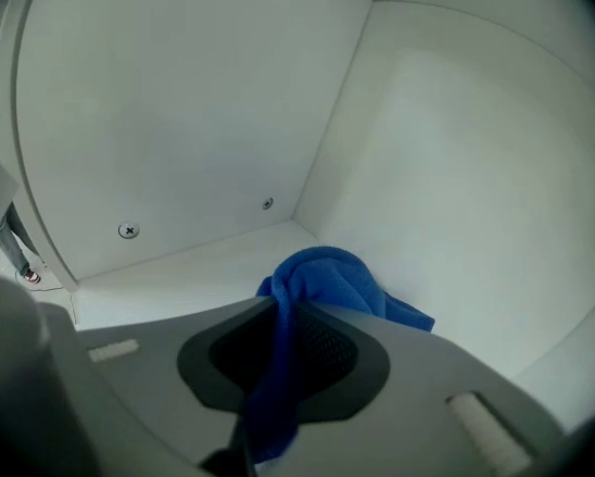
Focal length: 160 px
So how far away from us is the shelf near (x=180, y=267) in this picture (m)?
0.123 m

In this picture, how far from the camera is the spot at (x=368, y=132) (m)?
0.139 m

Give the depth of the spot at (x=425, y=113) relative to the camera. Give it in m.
0.101 m

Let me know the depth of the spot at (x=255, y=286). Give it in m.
0.141 m

